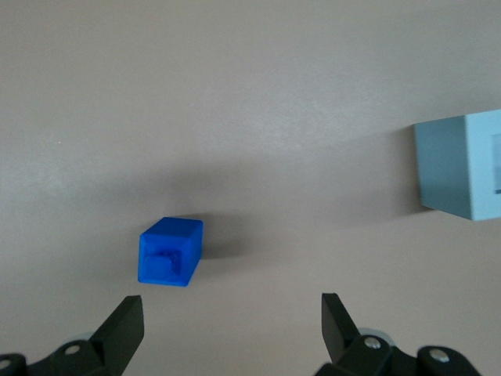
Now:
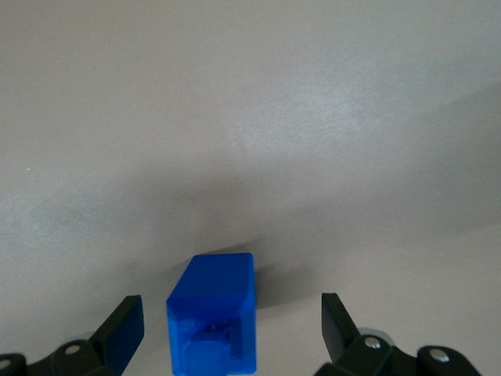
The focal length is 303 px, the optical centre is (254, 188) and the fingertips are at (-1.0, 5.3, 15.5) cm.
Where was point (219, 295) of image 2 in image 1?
[172, 237]
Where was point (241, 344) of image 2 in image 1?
[180, 265]
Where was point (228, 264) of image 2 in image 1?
[185, 224]
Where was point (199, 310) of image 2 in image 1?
[158, 242]
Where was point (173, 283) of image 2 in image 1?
[147, 228]
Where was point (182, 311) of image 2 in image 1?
[149, 241]
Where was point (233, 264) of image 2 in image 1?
[188, 225]
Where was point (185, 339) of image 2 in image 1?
[147, 255]
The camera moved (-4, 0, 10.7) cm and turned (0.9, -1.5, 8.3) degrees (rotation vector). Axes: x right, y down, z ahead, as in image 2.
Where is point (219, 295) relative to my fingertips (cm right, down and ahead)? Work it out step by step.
Same point in image 1: (172, 237)
Lens distortion: small
Corrected for the turn = (172, 237) rotated by (-0.9, 1.5, -8.3) degrees = (188, 252)
Shift in y = 252 - 295 = -43 px
Pixels from centre = 252 - 188 = 64 px
Depth = (focal length * move down - pixels from centre * move ahead) / shift = (303 * 0 - 64 * 10.7) / (-43) = (0 - 684.8) / (-43) = -684.8 / (-43) = 15.9 cm
Right of the camera = (x - centre x) * depth / focal length = (219 - 254) * 15.9 / 303 = -1.8 cm
Down from the camera = (y - centre y) * depth / focal length = (295 - 188) * 15.9 / 303 = 5.6 cm
From the fingertips = (right, down, depth) - fingertips = (-1.8, 5.6, 15.9) - (-1.0, 5.3, 15.5) = (-0.8, 0.3, 0.4) cm
Between the fingers? yes
